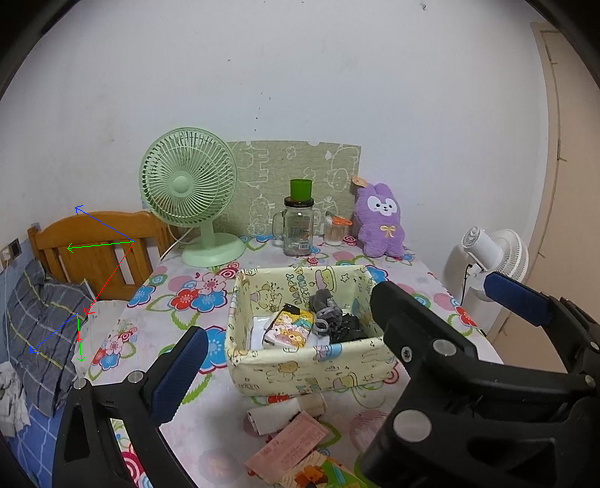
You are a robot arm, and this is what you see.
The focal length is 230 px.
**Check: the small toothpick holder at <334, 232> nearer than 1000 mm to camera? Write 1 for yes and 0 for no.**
1

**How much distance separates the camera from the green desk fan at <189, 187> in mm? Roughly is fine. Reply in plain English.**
Looks like 389 mm.

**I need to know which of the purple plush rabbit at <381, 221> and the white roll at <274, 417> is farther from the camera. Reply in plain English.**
The purple plush rabbit lies farther out.

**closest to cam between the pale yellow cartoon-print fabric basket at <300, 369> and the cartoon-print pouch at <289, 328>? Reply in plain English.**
That's the pale yellow cartoon-print fabric basket.

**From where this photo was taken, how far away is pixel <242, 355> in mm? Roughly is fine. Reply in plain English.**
Somewhere near 197 mm.

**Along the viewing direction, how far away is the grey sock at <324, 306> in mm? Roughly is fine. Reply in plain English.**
It's roughly 318 mm from the lens.

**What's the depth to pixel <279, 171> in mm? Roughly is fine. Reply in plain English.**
The camera is 612 mm from pixel <279, 171>.

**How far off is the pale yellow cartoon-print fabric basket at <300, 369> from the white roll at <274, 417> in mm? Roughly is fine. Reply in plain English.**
roughly 70 mm

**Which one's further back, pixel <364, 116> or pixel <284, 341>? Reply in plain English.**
I'd go with pixel <364, 116>.

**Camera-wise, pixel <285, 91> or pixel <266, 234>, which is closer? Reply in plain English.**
Pixel <285, 91>, I think.

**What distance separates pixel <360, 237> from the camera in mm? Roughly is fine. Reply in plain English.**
It's roughly 604 mm from the lens.

